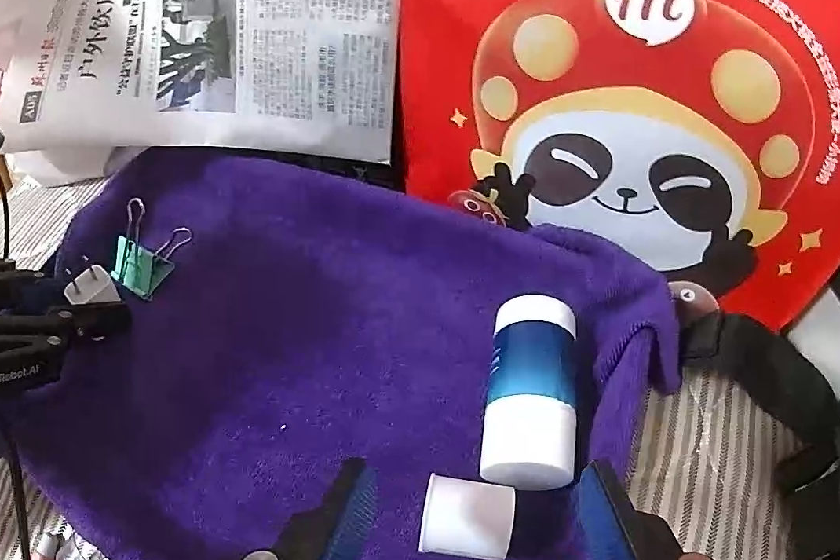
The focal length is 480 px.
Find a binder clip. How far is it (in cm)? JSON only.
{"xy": [138, 269], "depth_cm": 22.2}
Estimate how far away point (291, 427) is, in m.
0.20
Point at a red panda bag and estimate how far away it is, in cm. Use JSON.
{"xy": [696, 42], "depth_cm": 13.7}
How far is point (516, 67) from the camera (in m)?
0.17
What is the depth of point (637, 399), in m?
0.18
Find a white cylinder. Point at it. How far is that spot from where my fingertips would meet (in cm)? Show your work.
Where the fingertips would meet: at (482, 479), depth ≈ 12.9 cm
White cylinder: at (469, 517), depth ≈ 15.7 cm
Ahead = object depth - fingertip depth = 15.7 - 12.9 = 2.8 cm
Right of the fingertips ≈ -0.4 cm
Down from the fingertips ≈ 2.1 cm
Straight-line distance = √(ahead² + right² + down²) = √(2.8² + (-0.4)² + 2.1²) = 3.5 cm
